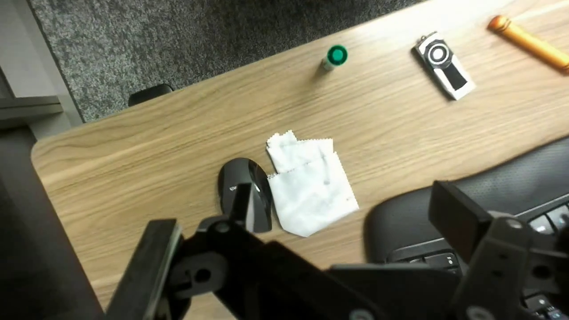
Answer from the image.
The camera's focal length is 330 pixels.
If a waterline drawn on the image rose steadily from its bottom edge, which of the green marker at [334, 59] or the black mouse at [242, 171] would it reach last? the green marker
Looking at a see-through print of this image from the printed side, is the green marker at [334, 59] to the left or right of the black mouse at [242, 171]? right
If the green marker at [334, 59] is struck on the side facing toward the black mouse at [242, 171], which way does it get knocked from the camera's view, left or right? right
